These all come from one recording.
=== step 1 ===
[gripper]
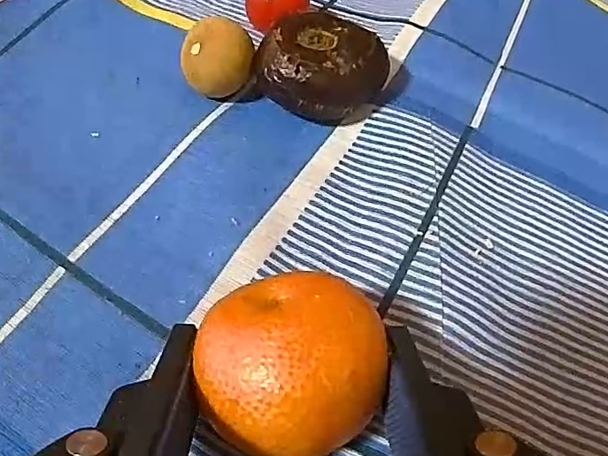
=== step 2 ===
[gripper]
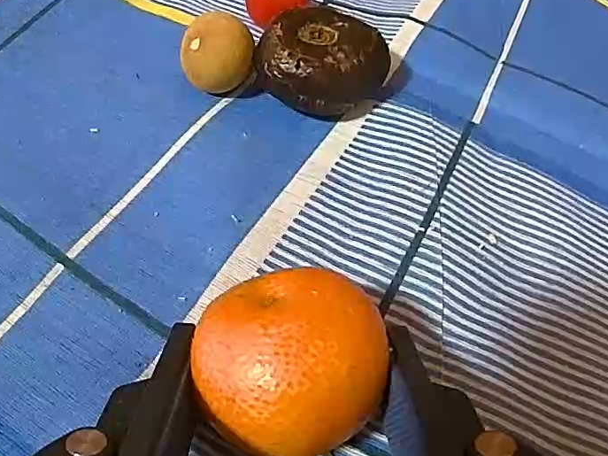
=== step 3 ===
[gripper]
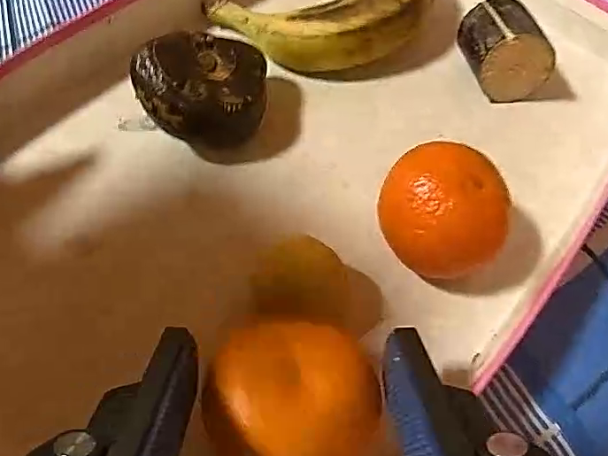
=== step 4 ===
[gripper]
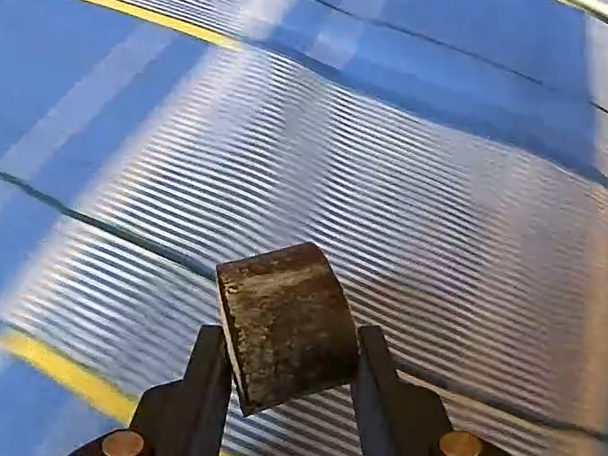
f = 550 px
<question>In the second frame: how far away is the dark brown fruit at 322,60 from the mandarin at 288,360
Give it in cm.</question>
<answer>About 10.4 centimetres, straight-line.</answer>
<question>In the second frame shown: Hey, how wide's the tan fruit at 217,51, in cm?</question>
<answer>Probably around 2.4 centimetres.</answer>
